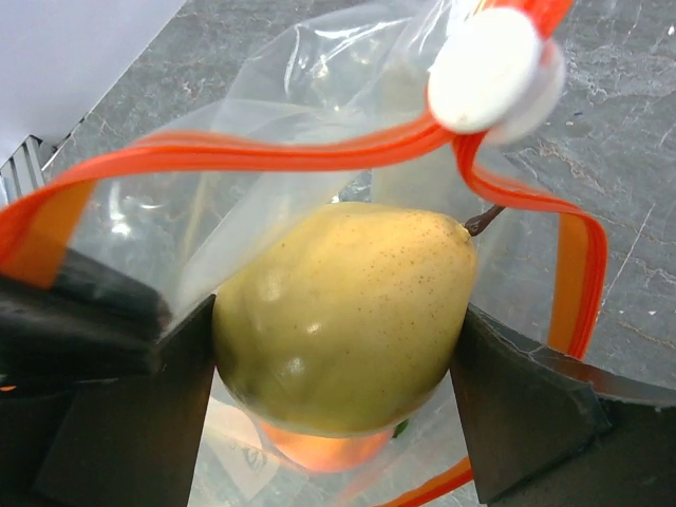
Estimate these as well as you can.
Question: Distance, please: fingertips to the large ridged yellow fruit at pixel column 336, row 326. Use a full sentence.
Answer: From the end effector fingertips to the large ridged yellow fruit at pixel column 336, row 326 it is 2.0 inches.

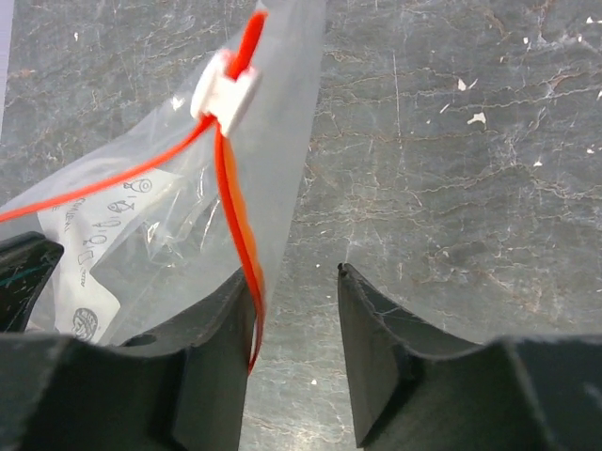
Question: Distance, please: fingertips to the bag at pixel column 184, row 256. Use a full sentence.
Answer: From the end effector fingertips to the bag at pixel column 184, row 256 it is 8.6 inches.

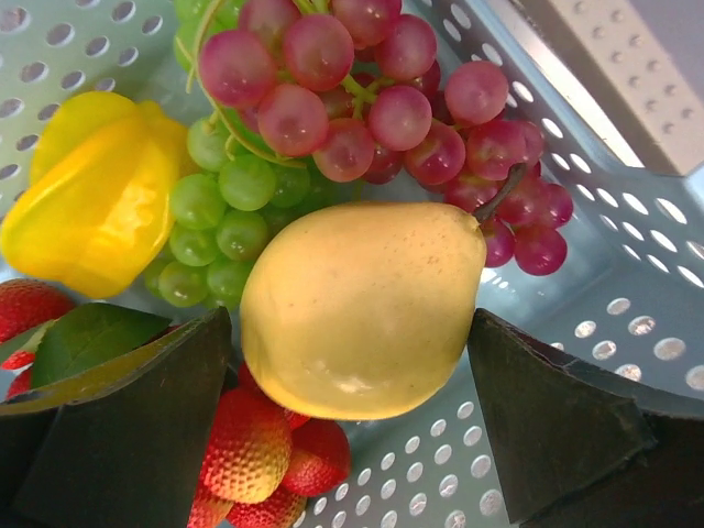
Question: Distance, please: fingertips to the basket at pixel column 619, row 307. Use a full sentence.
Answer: From the end effector fingertips to the basket at pixel column 619, row 307 it is 4.1 inches.

